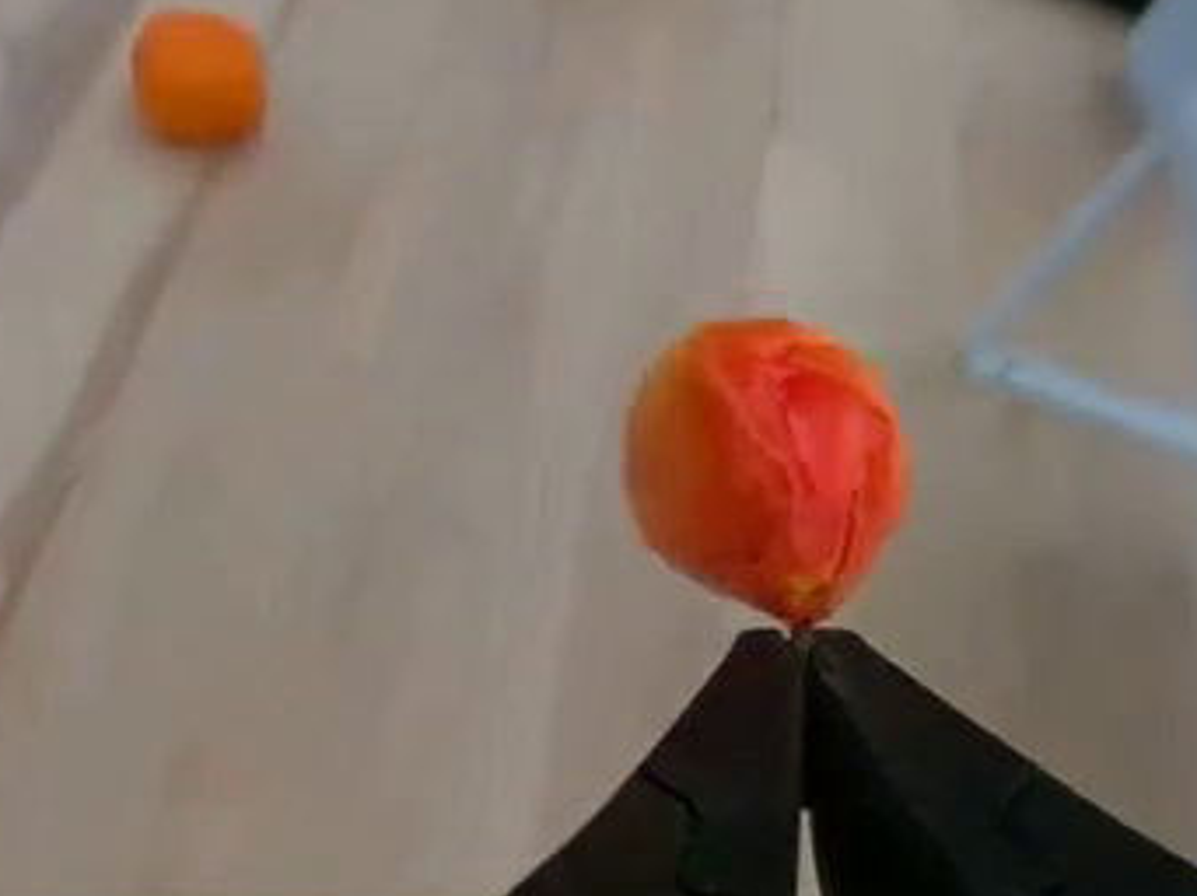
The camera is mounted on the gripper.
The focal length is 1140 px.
The camera is separated from the small orange-red fruit @ (764, 463) by 4.2 inches.
Measured across, the small orange-red fruit @ (764, 463) comes to 1.1 inches.
